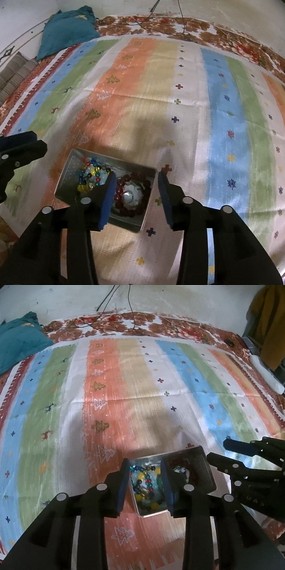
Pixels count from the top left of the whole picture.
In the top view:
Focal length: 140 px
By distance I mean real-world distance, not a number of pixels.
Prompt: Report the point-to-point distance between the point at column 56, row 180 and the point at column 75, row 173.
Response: I'd say 6.9 cm.

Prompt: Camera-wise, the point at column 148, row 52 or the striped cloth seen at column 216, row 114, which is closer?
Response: The striped cloth seen at column 216, row 114 is in front.

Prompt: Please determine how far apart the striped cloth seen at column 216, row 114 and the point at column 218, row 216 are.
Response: Around 28.8 cm.

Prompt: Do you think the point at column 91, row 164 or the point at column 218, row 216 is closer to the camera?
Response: The point at column 218, row 216.

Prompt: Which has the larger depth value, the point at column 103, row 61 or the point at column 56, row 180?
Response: It would be the point at column 103, row 61.

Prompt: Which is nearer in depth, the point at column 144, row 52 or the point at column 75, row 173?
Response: It's the point at column 75, row 173.

